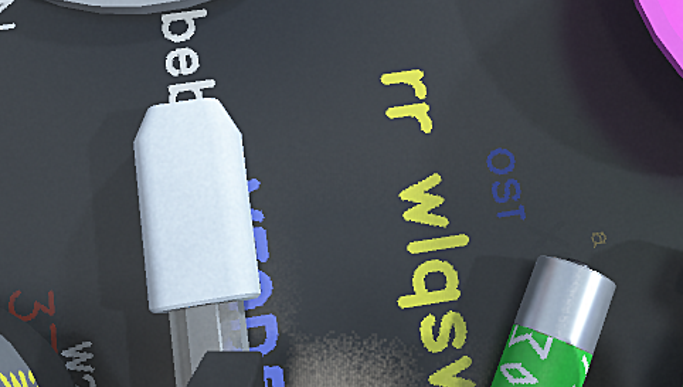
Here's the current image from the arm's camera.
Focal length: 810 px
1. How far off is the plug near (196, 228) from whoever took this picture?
0.141 metres
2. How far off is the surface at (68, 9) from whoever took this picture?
0.161 metres
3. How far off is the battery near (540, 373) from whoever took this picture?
0.132 metres
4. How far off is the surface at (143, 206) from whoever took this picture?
0.143 metres
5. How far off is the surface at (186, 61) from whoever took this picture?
0.158 metres
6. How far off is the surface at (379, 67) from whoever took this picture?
0.156 metres
